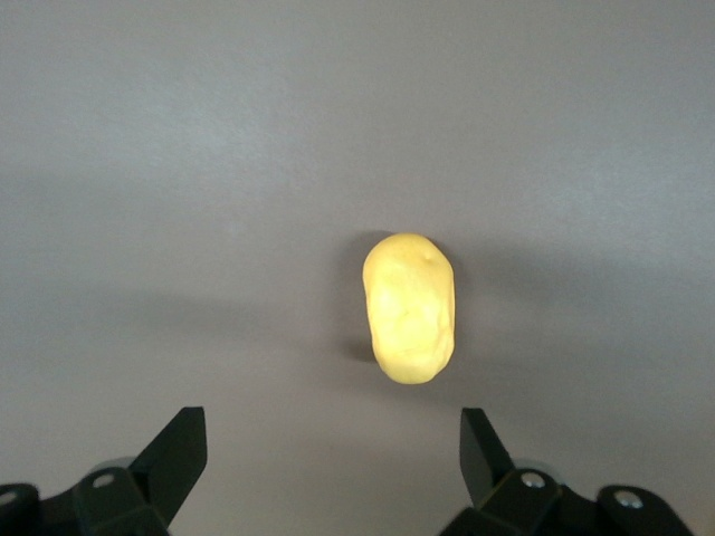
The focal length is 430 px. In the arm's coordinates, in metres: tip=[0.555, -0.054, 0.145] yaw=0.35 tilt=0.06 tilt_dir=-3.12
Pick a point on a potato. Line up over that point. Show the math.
Potato: pixel (408, 276)
Going straight down, the gripper lands at: (358, 345)
Error right in the image ≈ 0.033 m
Error up in the image ≈ 0.053 m
Image right, in the arm's axes = (cos(yaw), sin(yaw)) = (cos(0.35), sin(0.35)) = (0.939, 0.343)
Image up, in the arm's axes = (-sin(yaw), cos(yaw)) = (-0.343, 0.939)
Move = error right × image right + error up × image up = 0.033 × (0.939, 0.343) + 0.053 × (-0.343, 0.939) = (0.013, 0.061) m
Goal = tip + move = (0.555, -0.054) + (0.013, 0.061) = (0.568, 0.007) m
Length of the move = √(0.013² + 0.061²) = 0.062 m
Lined up before moving (within 0.02 m)? 0.062 ≥ 0.02, so no
